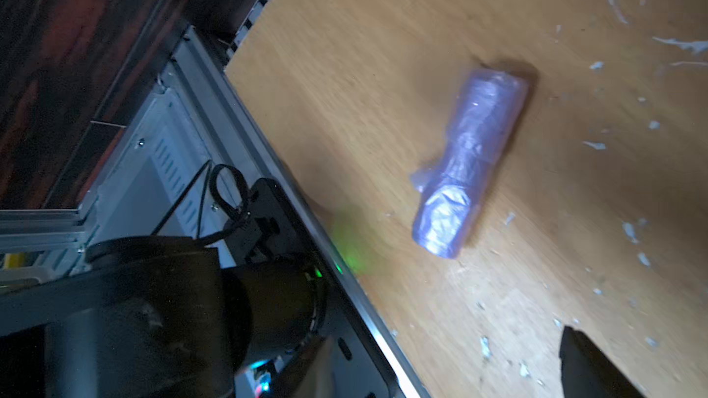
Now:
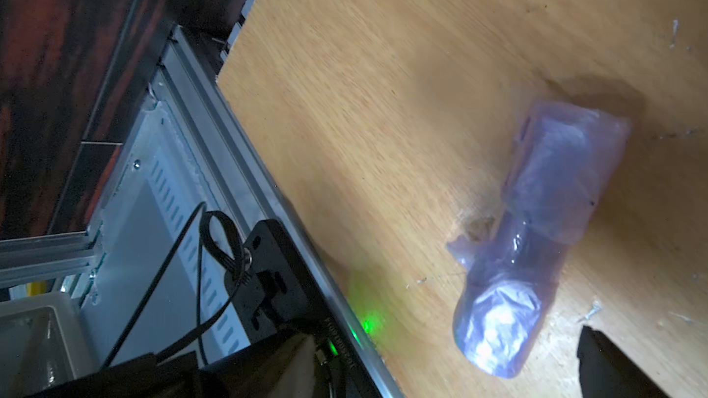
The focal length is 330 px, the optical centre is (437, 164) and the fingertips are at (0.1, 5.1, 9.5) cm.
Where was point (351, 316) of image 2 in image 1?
[333, 250]
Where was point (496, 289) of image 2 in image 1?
[440, 192]
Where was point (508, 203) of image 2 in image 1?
[450, 136]
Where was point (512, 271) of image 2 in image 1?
[451, 179]
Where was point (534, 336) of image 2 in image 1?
[466, 227]
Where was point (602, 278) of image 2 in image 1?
[514, 194]
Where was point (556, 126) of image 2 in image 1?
[479, 82]
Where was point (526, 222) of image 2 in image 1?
[461, 147]
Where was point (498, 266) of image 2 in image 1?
[442, 177]
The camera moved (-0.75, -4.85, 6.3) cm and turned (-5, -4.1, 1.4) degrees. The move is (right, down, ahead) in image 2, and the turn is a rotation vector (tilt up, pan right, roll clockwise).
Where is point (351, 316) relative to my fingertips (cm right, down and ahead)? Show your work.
Match in image 1: (333, 250)
Lens distortion: small
With the camera's turn undone = (333, 250) rotated by (5, 4.1, -1.4) degrees = (362, 221)
Parallax in y = 221 - 316 = -95 px
Pixels from centre = 221 - 164 = 57 px
Depth = (focal length × move down - pixels from centre × move ahead) / parallax = (330 × (-4.85) - 57 × 6.3) / (-95) = (-1600.5 - 359.1) / (-95) = -1959.6 / (-95) = 20.6 cm
Right of the camera ≈ -5.4 cm
Down from the camera ≈ 8.9 cm
Offset = (right, down, depth) - fingertips = (-5.4, 8.9, 20.6) - (0.1, 5.1, 9.5) = (-5.5, 3.8, 11.1) cm
Between the fingers? no
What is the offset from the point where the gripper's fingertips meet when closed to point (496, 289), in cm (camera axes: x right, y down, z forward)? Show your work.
Match in image 1: (440, 192)
Lens distortion: small
With the camera's turn undone = (440, 192) rotated by (5, 4.1, -1.4) degrees = (464, 163)
Parallax in y = 163 - 289 = -126 px
Pixels from centre = 163 - 164 = -1 px
Depth = (focal length × move down - pixels from centre × move ahead) / parallax = (330 × (-4.85) - (-1) × 6.3) / (-126) = (-1600.5 - (-6.3)) / (-126) = -1594.2 / (-126) = 12.7 cm
Right of the camera ≈ 2.2 cm
Down from the camera ≈ 4.5 cm
Offset = (right, down, depth) - fingertips = (2.2, 4.5, 12.7) - (0.1, 5.1, 9.5) = (2.1, -0.6, 3.2) cm
Between the fingers? no
